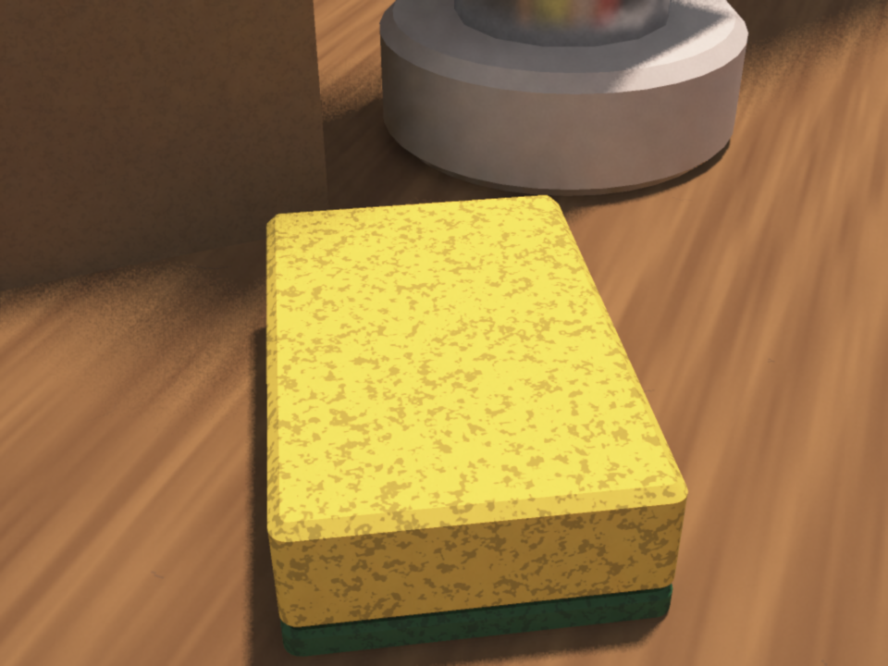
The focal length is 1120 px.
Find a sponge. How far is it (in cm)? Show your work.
Position in the image: (455, 432)
Edge pixels: (267, 437), (644, 396)
Size in the image = sqrt((644 - 267)^2 + (437 - 396)^2) = 379 px
Real size ≈ 6.2 cm
Depth = focal length * real size / size in the image = 1120 * 6.2 / 379 = 18.3 cm
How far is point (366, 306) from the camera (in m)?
0.209
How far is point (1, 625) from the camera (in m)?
0.183
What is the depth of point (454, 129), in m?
0.300
